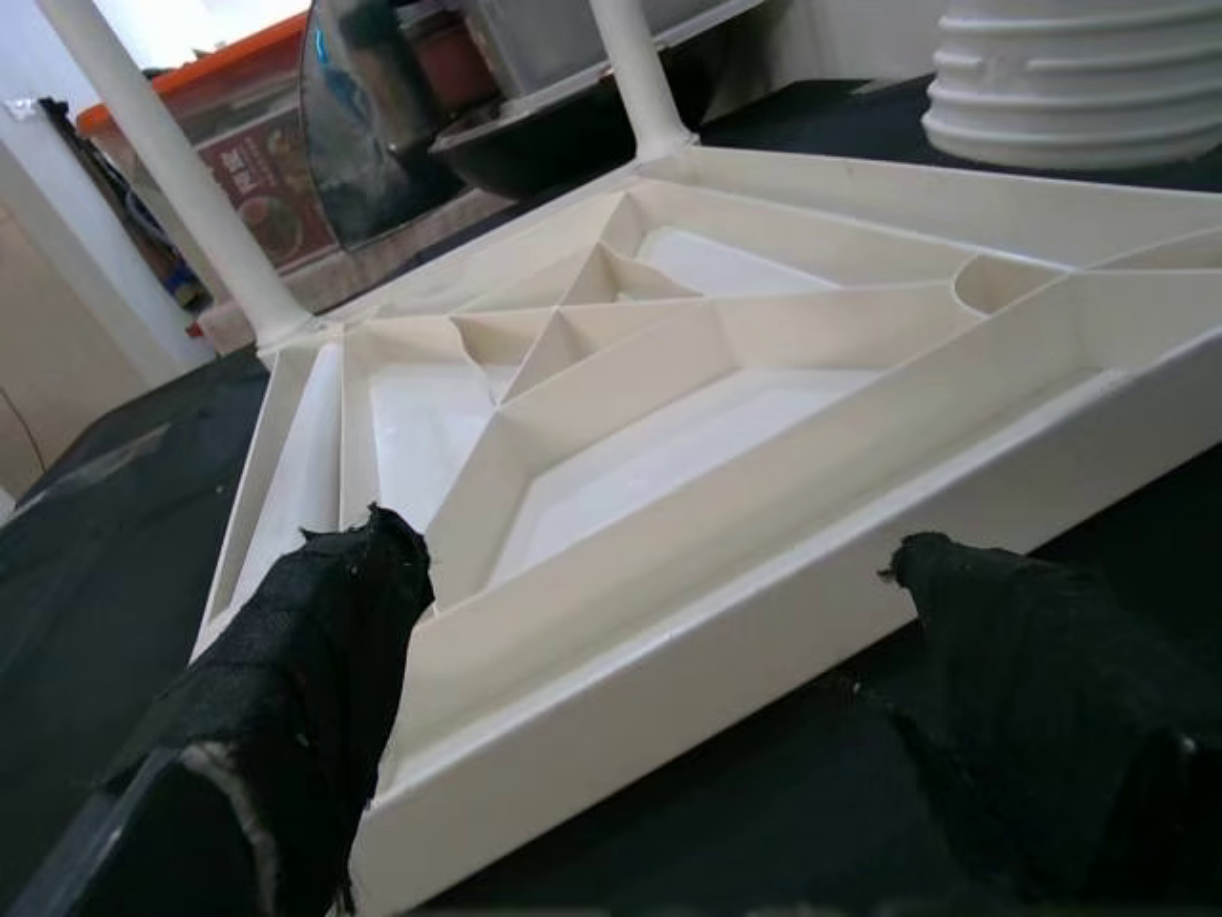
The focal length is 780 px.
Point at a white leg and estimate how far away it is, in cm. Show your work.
Position in the image: (205, 211)
Edge pixels: (152, 175), (191, 150)
Apparent span = √((191 − 152)² + (175 − 150)²) = 46 px
Actual span ≈ 3.1 cm
Depth = focal length × actual span ÷ apparent span = 780 × 3.1 ÷ 46 = 52.6 cm
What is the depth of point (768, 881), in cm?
14.8
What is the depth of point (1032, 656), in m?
0.074
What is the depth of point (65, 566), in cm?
45.1
